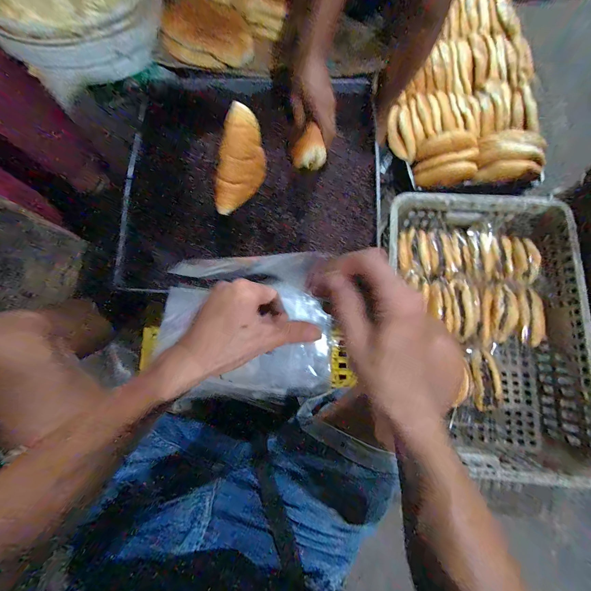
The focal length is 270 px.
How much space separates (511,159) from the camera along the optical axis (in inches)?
26.40

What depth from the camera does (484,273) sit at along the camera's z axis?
69.1 centimetres

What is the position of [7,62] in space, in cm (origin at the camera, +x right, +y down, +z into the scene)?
(-45.1, -36.4, 42.4)

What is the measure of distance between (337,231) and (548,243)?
535mm

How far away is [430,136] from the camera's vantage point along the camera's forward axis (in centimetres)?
71.9

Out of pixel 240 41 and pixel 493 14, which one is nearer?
pixel 240 41

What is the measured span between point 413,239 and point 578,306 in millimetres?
377

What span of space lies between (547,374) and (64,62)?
46.60 inches

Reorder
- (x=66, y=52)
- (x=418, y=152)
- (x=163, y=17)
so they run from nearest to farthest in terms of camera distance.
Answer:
1. (x=66, y=52)
2. (x=163, y=17)
3. (x=418, y=152)

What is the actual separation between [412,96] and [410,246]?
0.42 meters

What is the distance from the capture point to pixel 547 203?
2.067 ft

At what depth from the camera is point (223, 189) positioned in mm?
416

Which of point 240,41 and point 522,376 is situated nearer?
point 240,41

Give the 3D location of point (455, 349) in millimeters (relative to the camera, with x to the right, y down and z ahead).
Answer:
(387, 132, 657)

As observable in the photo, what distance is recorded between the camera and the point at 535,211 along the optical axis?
645mm

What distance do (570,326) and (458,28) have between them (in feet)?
2.83

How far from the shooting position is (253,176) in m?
0.44

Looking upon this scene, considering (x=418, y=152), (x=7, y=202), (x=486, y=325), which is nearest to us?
(x=7, y=202)

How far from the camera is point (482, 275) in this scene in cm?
68.7

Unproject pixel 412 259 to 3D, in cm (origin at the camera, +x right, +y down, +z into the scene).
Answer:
(29.5, -9.1, 68.6)

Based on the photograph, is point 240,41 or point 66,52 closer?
point 66,52

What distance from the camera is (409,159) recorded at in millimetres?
739

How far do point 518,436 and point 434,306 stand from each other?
0.38 metres
